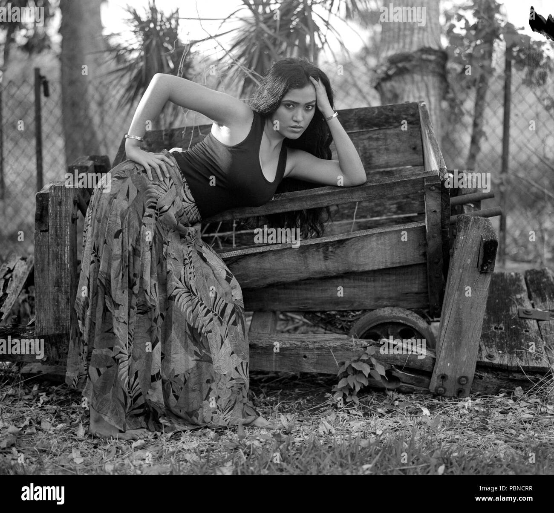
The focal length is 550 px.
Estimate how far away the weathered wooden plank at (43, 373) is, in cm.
347.3
